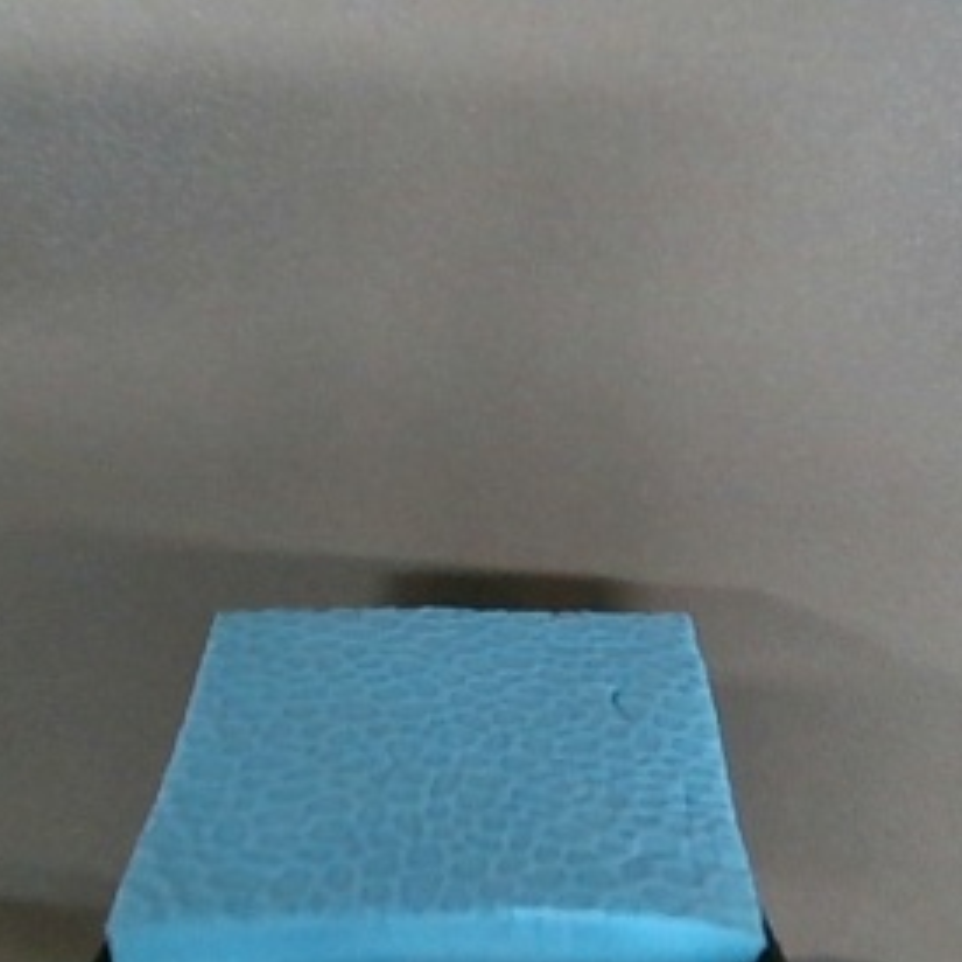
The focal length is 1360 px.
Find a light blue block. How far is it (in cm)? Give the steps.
Position in the image: (439, 904)
Edge pixels: (110, 920), (760, 920)
Size in pixels = 760 - 110 = 650 px
Physical size ≈ 5.9 cm
Distance = focal length · physical size / size in pixels = 1360 · 5.9 / 650 = 12.3 cm
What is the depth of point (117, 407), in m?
0.196
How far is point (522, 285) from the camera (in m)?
0.184
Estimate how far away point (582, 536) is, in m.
0.189
